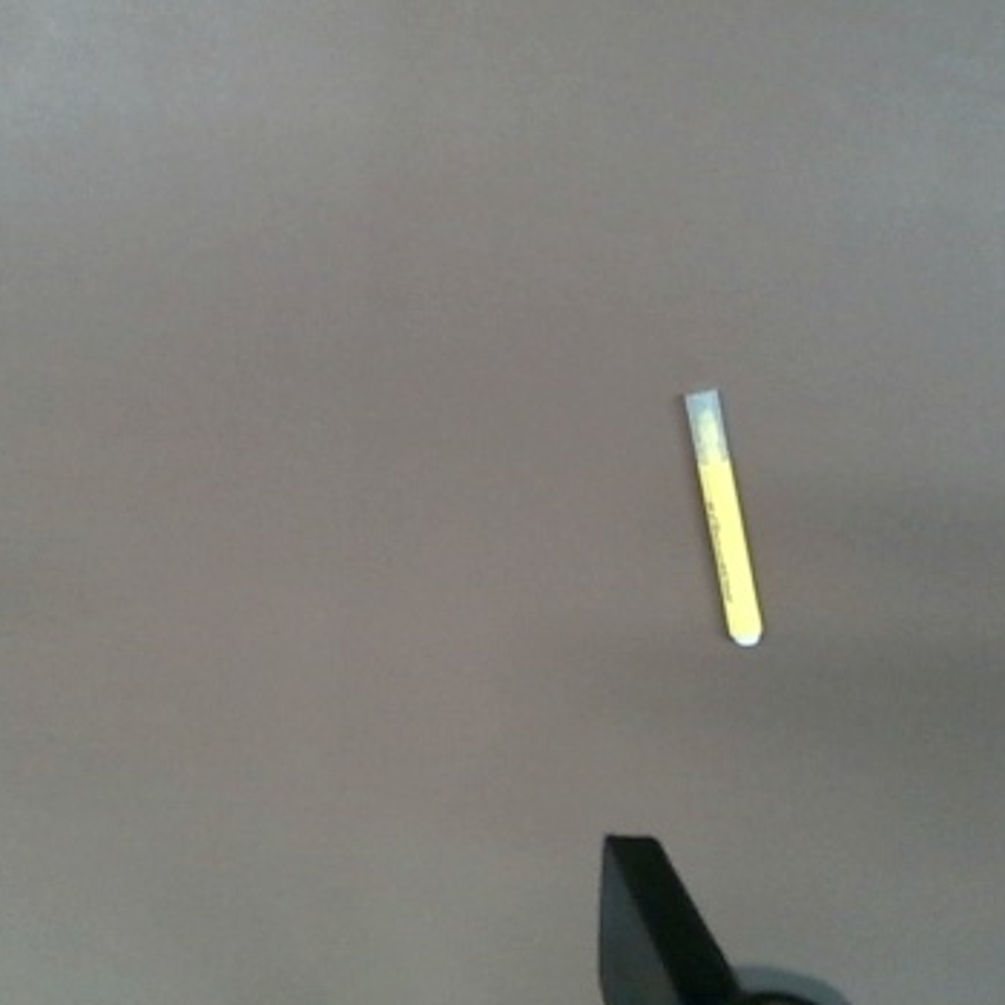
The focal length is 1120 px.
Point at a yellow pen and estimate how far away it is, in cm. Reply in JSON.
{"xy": [727, 526], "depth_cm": 55.4}
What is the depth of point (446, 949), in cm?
62.2
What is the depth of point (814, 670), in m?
0.566
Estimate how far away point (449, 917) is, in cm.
61.8
